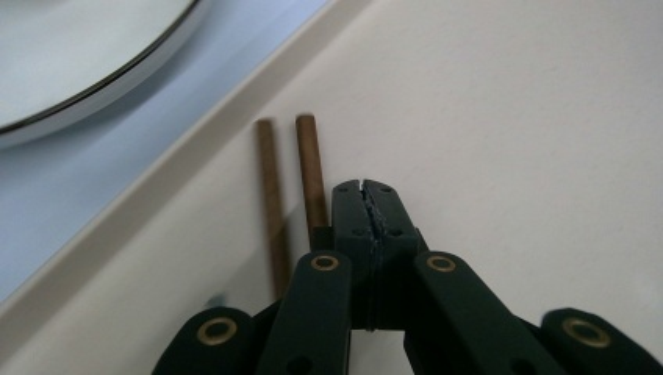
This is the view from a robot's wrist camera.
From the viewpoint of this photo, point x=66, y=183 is 11.7 cm away.
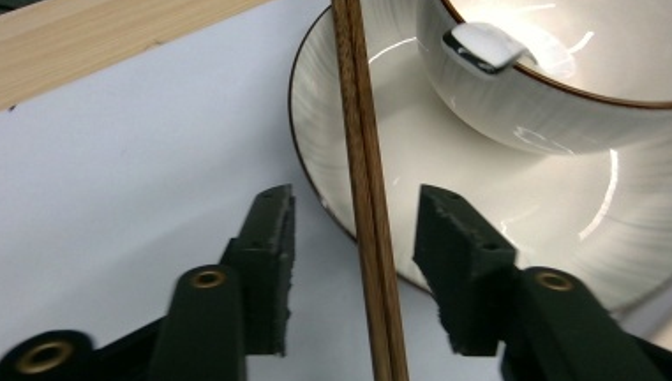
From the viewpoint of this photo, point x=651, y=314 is 16.3 cm away.
